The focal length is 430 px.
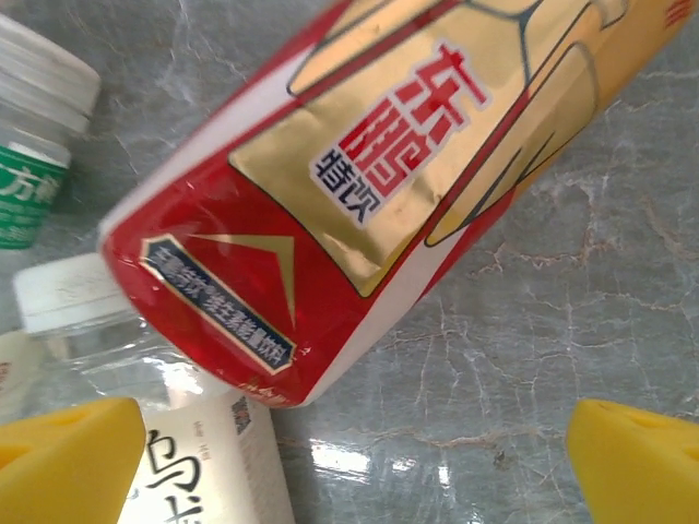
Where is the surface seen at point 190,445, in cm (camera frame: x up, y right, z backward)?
(-4.7, -4.1, -10.6)

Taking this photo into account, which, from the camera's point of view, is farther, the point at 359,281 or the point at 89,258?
the point at 89,258

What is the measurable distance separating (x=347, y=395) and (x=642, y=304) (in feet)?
0.36

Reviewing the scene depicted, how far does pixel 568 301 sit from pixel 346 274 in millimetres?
100

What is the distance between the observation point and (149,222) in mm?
83

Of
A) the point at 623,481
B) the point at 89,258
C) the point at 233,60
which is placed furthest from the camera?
the point at 233,60

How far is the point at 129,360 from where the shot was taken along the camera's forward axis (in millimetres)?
125

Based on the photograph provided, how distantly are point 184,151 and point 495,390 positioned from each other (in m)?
0.13

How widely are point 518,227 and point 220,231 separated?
0.350 ft

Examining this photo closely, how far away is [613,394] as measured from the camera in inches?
6.06

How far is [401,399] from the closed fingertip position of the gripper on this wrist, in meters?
0.07

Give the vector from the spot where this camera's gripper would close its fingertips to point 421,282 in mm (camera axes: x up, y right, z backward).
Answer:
(30, 15, -3)

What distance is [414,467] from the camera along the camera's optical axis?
156 millimetres

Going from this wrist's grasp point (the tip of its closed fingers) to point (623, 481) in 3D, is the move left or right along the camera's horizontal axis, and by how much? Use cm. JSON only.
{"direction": "right", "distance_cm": 4.8}

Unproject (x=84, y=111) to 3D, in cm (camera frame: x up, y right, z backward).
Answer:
(4.3, -7.8, -12.3)

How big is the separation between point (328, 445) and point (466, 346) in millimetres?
62

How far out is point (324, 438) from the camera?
156 millimetres

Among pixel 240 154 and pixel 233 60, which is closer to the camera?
pixel 240 154

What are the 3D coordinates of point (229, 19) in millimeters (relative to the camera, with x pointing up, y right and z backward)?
(81, -42, -144)

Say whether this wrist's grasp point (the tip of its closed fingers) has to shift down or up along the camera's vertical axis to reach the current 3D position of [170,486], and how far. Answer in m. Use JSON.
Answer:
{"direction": "down", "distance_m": 0.022}

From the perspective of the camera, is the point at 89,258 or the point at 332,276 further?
the point at 89,258

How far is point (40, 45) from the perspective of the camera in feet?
0.35

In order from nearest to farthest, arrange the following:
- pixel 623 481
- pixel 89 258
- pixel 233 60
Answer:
pixel 623 481 < pixel 89 258 < pixel 233 60

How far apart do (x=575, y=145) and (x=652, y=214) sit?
37mm

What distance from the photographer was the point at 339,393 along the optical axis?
154 mm

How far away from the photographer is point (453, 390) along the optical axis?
15.4 cm

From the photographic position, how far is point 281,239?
0.279 feet
